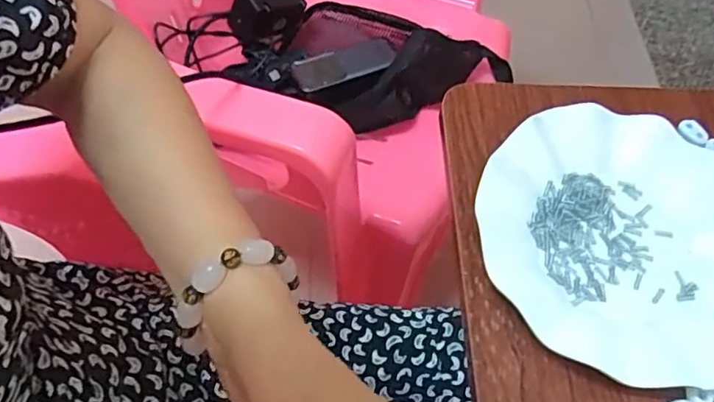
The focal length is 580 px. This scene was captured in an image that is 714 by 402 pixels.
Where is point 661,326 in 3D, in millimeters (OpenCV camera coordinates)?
(181, 75, 338)

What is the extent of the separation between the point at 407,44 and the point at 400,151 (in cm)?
14.0

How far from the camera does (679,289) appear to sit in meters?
0.354

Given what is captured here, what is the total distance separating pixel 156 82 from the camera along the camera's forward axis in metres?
0.313

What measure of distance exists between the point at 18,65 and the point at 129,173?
6.5 centimetres

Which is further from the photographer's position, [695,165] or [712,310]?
[695,165]

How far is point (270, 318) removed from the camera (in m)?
0.225

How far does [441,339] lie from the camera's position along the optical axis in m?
0.462

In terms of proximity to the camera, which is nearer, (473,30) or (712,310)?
(712,310)

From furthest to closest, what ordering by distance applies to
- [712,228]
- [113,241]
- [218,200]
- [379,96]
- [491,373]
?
[379,96] → [113,241] → [712,228] → [491,373] → [218,200]

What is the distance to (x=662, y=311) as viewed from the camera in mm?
346

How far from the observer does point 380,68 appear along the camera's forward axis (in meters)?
0.695

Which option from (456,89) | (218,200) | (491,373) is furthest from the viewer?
(456,89)

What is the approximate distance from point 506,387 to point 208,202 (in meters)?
0.193

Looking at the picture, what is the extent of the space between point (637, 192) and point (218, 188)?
282 mm

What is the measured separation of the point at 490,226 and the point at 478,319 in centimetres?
5.6

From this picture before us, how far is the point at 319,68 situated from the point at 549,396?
49.5 cm

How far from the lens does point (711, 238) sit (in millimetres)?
367

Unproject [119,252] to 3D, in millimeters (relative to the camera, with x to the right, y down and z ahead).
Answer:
(-203, 44, 515)

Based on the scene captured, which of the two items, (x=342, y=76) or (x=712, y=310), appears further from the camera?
(x=342, y=76)

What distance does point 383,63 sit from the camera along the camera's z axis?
27.64 inches

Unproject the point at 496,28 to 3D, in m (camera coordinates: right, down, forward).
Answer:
(0.196, -0.242, 0.803)

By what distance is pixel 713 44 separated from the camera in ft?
4.259
